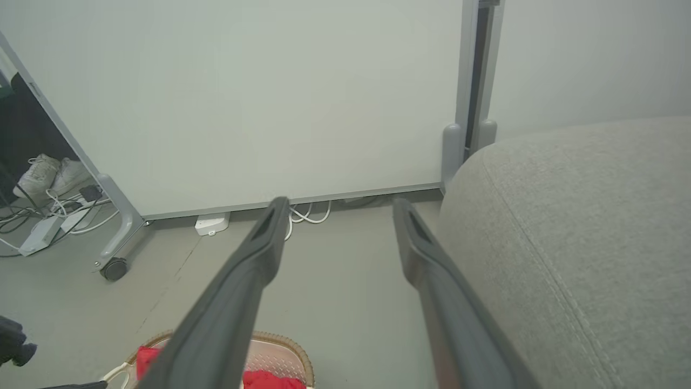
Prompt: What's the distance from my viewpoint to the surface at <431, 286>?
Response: ~7.1 cm.

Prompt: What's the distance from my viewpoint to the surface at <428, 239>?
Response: ~8.4 cm.

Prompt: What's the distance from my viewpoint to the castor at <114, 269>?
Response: ~72.0 cm.

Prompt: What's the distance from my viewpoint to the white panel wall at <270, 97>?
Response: ~59.4 cm.

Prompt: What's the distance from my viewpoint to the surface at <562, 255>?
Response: ~19.0 cm.

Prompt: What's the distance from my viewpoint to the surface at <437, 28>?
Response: ~50.4 cm.

